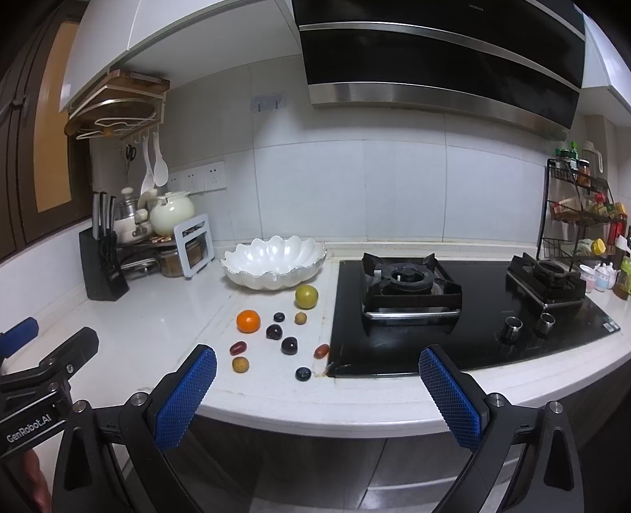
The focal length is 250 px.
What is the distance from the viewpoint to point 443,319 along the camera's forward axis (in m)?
0.425

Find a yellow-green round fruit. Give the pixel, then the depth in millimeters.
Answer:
(306, 297), 490 millimeters

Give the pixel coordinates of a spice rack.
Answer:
(584, 221)

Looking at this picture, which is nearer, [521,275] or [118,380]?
[118,380]

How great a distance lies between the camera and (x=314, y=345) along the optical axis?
397 millimetres

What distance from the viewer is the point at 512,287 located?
19.73 inches

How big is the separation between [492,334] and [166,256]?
85.2 cm

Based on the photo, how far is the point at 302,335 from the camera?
1.393 feet

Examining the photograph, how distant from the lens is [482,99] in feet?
1.484

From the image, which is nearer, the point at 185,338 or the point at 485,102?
the point at 185,338

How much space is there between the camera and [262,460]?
337 millimetres

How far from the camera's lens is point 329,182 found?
719 mm

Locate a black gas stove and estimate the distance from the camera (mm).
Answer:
[467, 305], 456 mm

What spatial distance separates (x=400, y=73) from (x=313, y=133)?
310mm

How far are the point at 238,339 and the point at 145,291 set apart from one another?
435 millimetres

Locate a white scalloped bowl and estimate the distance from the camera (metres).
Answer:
(275, 261), 0.738 metres

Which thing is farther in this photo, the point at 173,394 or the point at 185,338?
the point at 185,338

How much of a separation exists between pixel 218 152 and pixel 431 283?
0.732 m

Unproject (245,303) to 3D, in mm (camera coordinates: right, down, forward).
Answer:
(-160, 106, 542)

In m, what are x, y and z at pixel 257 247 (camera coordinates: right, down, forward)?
(-0.177, -0.029, 0.748)

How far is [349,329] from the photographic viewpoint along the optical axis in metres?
0.424
